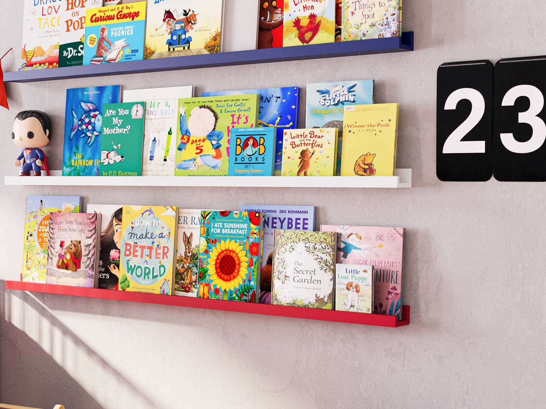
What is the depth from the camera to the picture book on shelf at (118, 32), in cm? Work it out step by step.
Opposite edges: (116, 5), (116, 61)
Actual size across the line of sight ≈ 19.1 cm
Size in the image = 61 - 5 = 56 px
Focal length ≈ 770 px
Depth = focal length * actual size / size in the image = 770 * 19.1 / 56 = 262.6 cm
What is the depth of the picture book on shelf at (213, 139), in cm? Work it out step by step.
Opposite edges: (177, 125), (256, 125)
Actual size across the line of sight ≈ 24.7 cm
Size in the image = 256 - 177 = 79 px
Depth = focal length * actual size / size in the image = 770 * 24.7 / 79 = 240.7 cm
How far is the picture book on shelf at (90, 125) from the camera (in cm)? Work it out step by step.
Opposite edges: (94, 86), (88, 175)
Actual size across the line of sight ≈ 31.4 cm
Size in the image = sqrt((94 - 88)^2 + (175 - 86)^2) = 89 px
Depth = focal length * actual size / size in the image = 770 * 31.4 / 89 = 271.7 cm
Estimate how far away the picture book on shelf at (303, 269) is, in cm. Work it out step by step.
Opposite edges: (303, 230), (303, 307)
Actual size across the line of sight ≈ 22.0 cm
Size in the image = 307 - 230 = 77 px
Depth = focal length * actual size / size in the image = 770 * 22.0 / 77 = 220.0 cm
